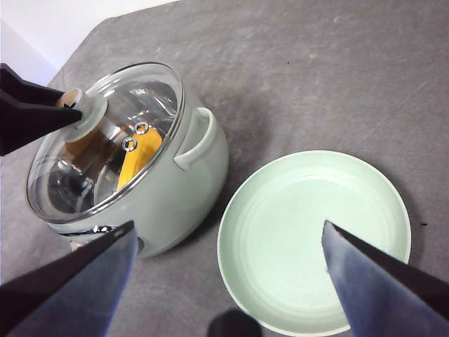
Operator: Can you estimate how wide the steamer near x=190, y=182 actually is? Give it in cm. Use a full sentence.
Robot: The width of the steamer near x=190, y=182 is 21.2 cm.
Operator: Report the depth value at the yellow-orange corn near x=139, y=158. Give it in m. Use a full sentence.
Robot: Relative to the camera, the yellow-orange corn near x=139, y=158 sits at a depth of 0.421 m.
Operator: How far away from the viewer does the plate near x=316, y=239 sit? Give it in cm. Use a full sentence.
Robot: The distance from the camera to the plate near x=316, y=239 is 34.1 cm.
